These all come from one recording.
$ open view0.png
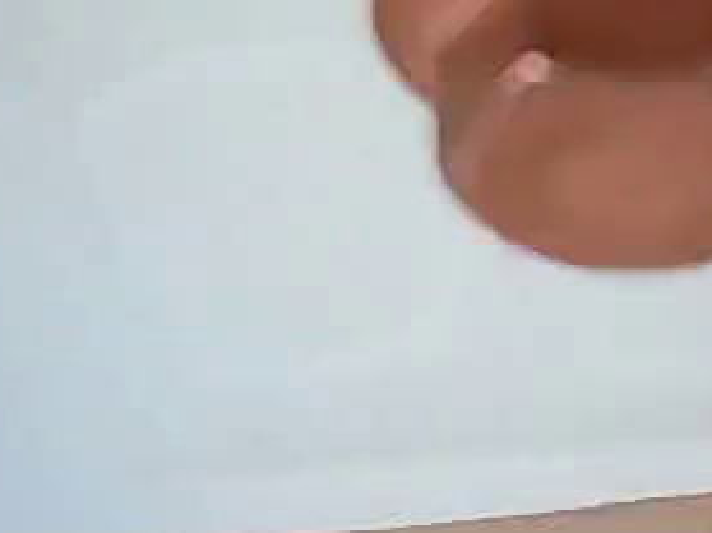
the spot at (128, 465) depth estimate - 25.8 centimeters
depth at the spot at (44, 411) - 25.3 centimeters
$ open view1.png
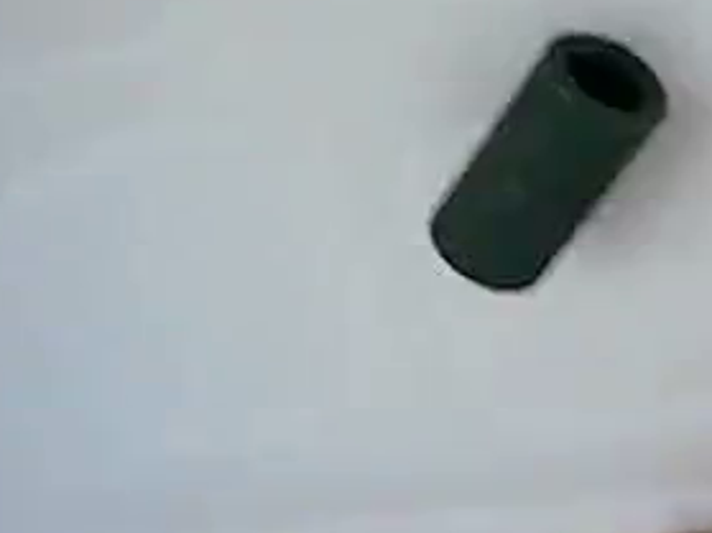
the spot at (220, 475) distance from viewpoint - 25.7 centimeters
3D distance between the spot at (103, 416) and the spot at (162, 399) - 1.3 centimeters
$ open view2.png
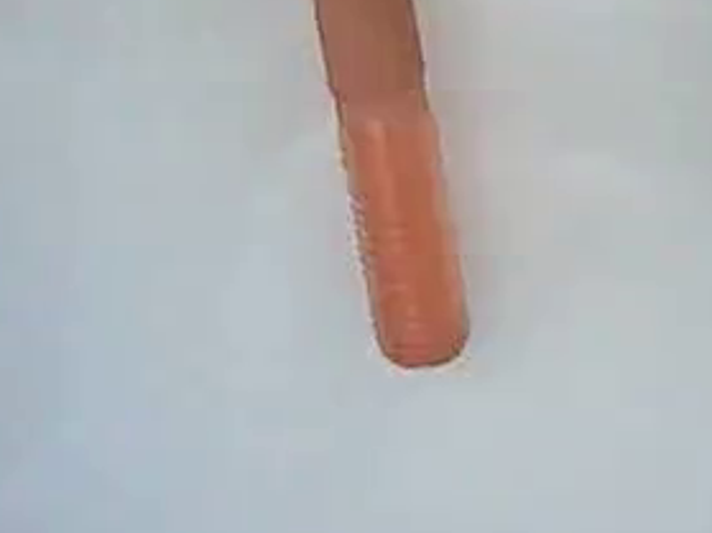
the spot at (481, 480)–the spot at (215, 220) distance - 7.3 centimeters
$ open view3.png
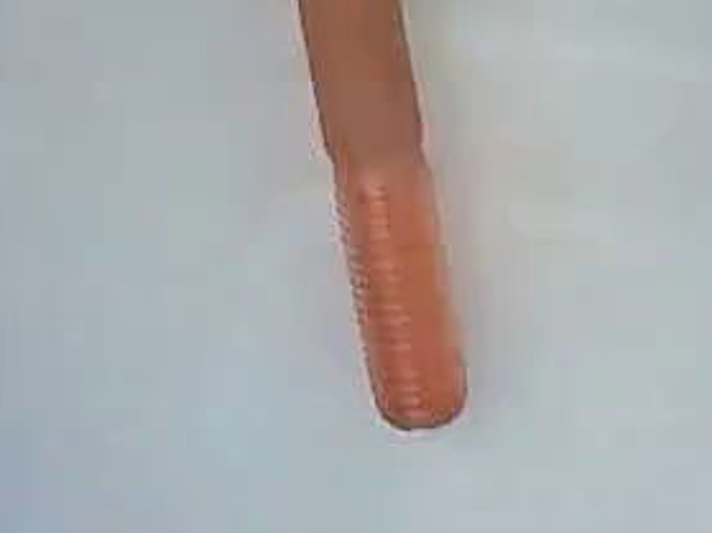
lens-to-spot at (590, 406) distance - 23.2 centimeters
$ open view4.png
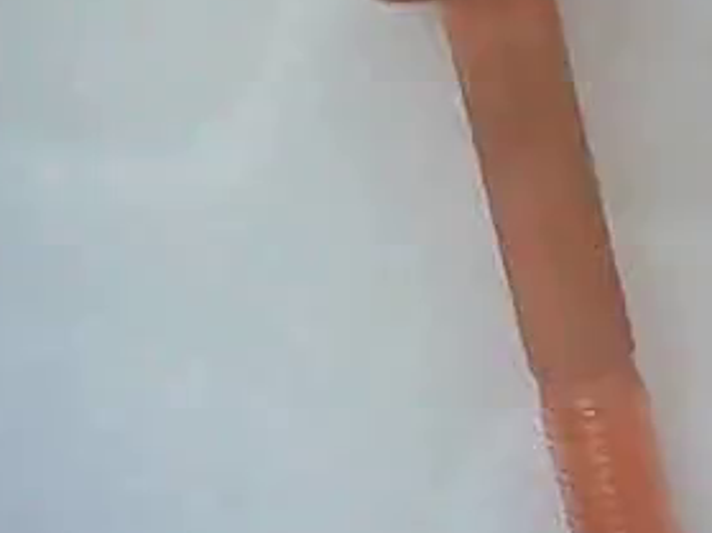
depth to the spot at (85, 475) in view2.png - 22.6 centimeters
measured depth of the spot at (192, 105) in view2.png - 24.0 centimeters
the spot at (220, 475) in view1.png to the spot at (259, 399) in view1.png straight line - 1.9 centimeters
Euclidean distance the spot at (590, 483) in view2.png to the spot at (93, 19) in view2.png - 13.9 centimeters
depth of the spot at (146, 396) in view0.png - 25.6 centimeters
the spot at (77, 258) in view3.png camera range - 22.6 centimeters
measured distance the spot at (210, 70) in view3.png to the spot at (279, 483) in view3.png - 8.0 centimeters
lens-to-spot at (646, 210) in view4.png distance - 22.2 centimeters
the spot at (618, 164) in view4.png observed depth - 22.2 centimeters
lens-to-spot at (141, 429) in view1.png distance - 25.5 centimeters
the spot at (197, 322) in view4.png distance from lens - 21.4 centimeters
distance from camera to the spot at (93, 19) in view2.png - 24.0 centimeters
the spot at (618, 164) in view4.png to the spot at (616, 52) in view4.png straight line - 2.2 centimeters
